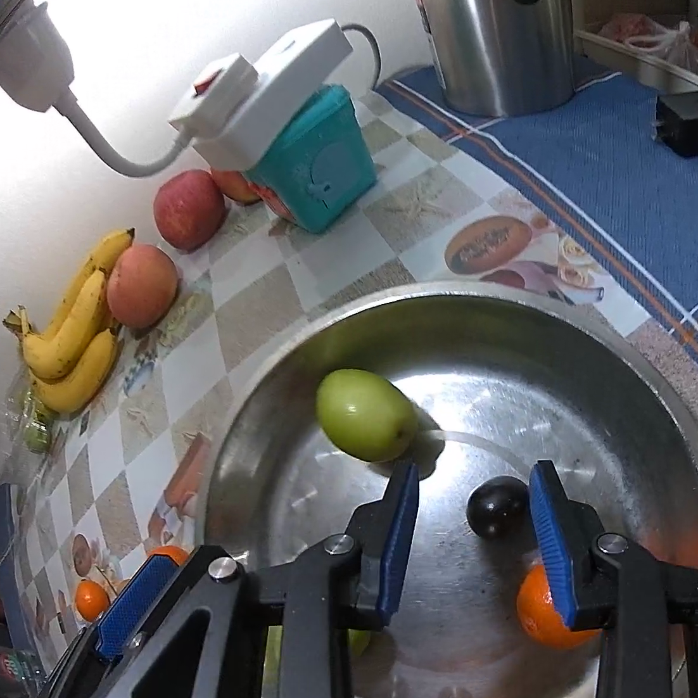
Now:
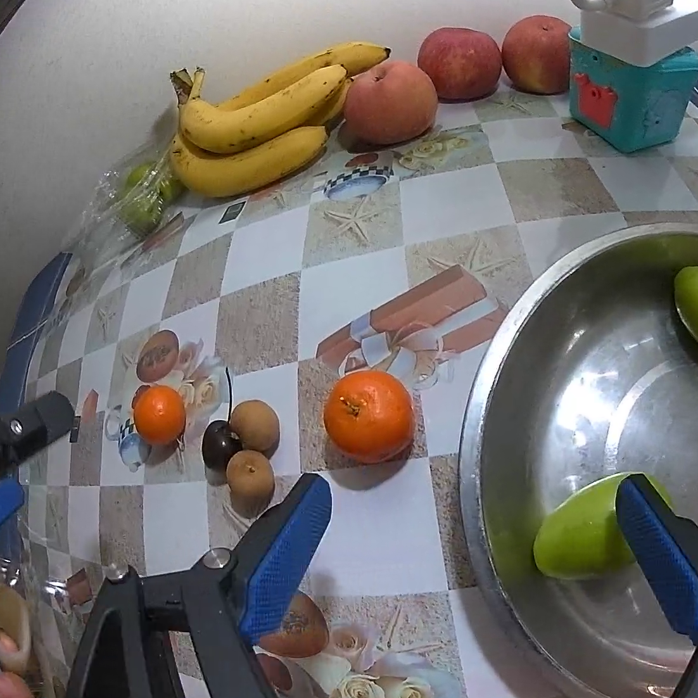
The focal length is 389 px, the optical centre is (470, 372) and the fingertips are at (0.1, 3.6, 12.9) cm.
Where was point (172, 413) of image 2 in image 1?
[95, 599]
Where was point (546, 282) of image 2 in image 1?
[216, 449]
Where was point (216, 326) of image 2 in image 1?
[100, 525]
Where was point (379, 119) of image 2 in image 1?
[130, 312]
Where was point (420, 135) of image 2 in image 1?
[172, 303]
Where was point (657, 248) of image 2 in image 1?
[309, 356]
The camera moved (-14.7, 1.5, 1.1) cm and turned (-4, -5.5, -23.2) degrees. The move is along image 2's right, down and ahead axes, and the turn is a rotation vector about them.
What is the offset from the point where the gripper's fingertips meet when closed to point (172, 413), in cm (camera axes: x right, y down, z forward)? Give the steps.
In image 1: (95, 599)
Lens distortion: too large to triangulate
Estimated depth ≈ 17.6 cm
Right of the camera ≈ -17.3 cm
Down from the camera ≈ 2.4 cm
From the fingertips = (right, down, depth) - fingertips = (-17.3, 2.4, 17.6) - (0.1, 3.6, 12.9) = (-17.4, -1.2, 4.7) cm
If I closed now, would that point be between the fingertips? no
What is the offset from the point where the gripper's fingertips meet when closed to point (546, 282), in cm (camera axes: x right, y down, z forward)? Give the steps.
In image 1: (216, 449)
Lens distortion: too large to triangulate
Estimated depth ≈ 16.3 cm
Right of the camera ≈ 3.3 cm
Down from the camera ≈ -3.9 cm
From the fingertips = (right, down, depth) - fingertips = (3.3, -3.9, 16.3) - (0.1, 3.6, 12.9) = (3.2, -7.5, 3.4) cm
If I closed now, would that point be between the fingertips? no
